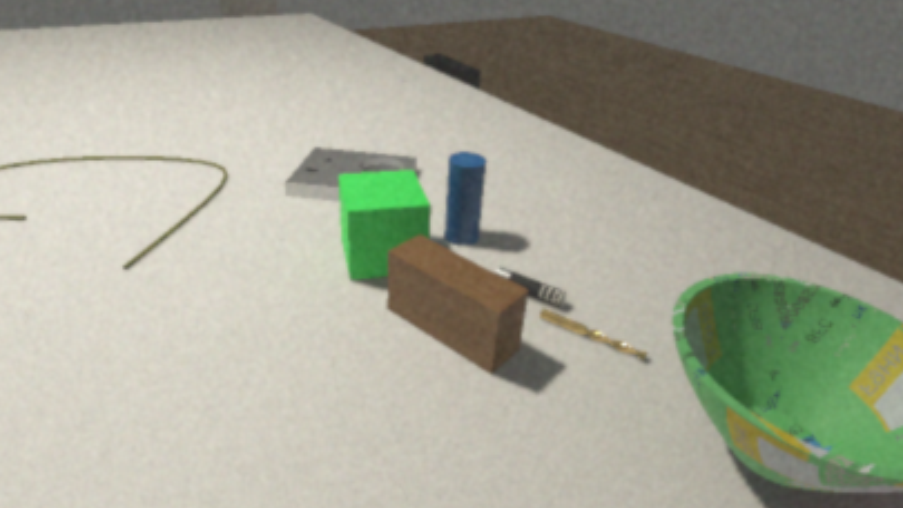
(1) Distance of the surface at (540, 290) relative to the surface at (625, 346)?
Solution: 6 cm
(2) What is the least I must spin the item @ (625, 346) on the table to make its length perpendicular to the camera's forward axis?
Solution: 33 deg
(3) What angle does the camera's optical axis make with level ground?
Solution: 33 deg
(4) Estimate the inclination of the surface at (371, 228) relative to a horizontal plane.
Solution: 90 deg
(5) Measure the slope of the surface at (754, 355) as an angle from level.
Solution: 54 deg
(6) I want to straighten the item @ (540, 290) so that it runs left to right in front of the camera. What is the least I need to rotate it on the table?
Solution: 32 deg
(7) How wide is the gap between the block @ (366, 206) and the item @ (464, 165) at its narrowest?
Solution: 2 cm
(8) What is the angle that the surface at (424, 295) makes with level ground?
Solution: 90 deg
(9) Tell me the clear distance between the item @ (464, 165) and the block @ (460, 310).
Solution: 6 cm
